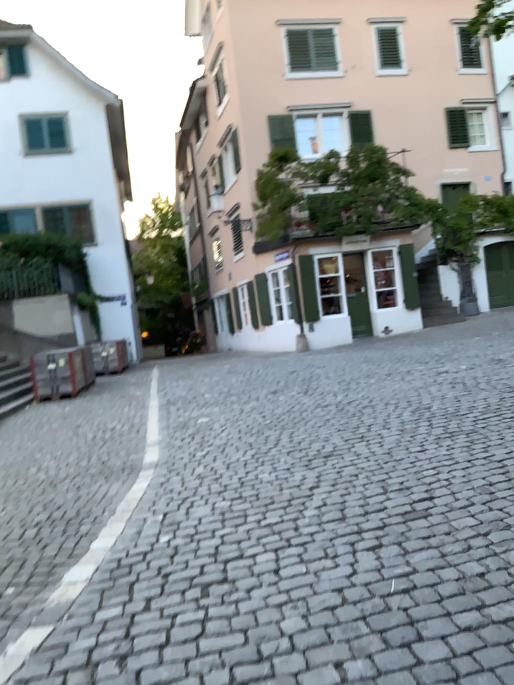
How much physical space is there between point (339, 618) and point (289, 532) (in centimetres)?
98

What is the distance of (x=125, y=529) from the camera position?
384 centimetres

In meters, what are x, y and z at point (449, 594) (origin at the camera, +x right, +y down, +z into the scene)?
(0.85, 1.14, 2.53)

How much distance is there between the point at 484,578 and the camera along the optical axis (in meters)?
2.63

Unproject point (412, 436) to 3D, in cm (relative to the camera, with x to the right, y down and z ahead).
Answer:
(134, 87, 495)

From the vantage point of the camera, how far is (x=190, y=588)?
9.50ft

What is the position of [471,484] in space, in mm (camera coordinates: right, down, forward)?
(1400, 971, 3744)

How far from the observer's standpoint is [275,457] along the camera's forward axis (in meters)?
4.95

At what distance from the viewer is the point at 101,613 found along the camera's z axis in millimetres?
2771

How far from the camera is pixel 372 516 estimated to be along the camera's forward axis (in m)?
3.47

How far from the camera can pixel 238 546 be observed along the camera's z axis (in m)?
3.32

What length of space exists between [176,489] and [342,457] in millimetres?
1352

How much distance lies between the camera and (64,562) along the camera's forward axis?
3465mm

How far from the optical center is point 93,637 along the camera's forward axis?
2.55 meters
